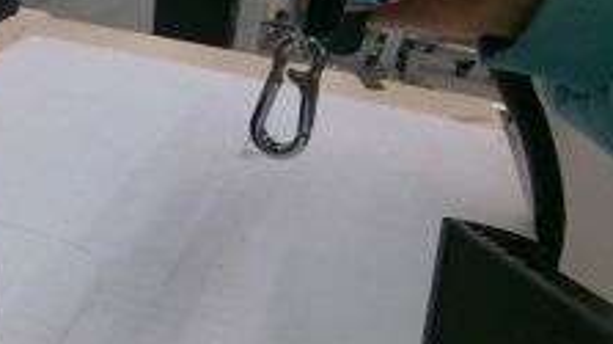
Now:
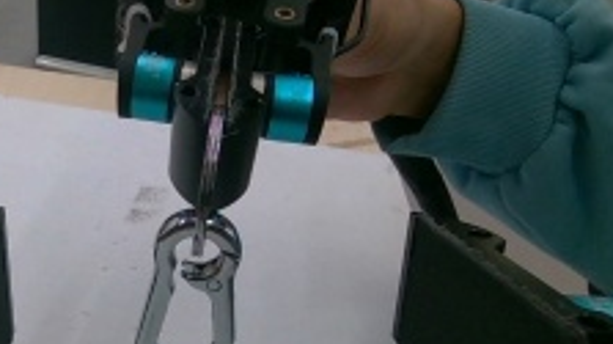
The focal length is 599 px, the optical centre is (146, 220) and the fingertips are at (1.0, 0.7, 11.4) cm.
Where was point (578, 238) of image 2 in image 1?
out of view
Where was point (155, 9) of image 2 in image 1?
out of view
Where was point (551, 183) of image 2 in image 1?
out of view
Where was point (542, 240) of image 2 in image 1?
out of view
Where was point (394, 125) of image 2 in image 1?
[491, 42]
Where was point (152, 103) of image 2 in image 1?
out of view
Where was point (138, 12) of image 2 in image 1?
out of view
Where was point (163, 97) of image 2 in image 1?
out of view
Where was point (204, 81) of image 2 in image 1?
out of view
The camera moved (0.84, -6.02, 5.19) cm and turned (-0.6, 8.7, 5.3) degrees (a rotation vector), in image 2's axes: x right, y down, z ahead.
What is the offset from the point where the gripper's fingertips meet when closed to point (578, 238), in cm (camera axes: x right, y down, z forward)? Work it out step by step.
Same point in image 1: out of view, so can't triangulate
Estimated depth ≈ 25.9 cm
Right of the camera ≈ 18.9 cm
Down from the camera ≈ 0.8 cm
Offset = (right, down, depth) − fingertips = (18.9, 0.8, 25.9) − (1.0, 0.7, 11.4) = (17.9, 0.1, 14.5) cm
Between the fingers? no
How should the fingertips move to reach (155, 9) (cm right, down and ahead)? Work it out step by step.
Same point in image 1: out of view, so can't triangulate
Estimated depth ≈ 16.0 cm
Right of the camera = (x − centre x) × depth / focal length = (155 − 146) × 16.0 / 599 = 0.2 cm
Down from the camera = (y − centre y) × depth / focal length = (9 − 220) × 16.0 / 599 = -5.6 cm
Offset = (right, down, depth) − fingertips = (0.2, -5.6, 16.0) − (1.0, 0.7, 11.4) = (-0.8, -6.3, 4.6) cm
Between the fingers? no
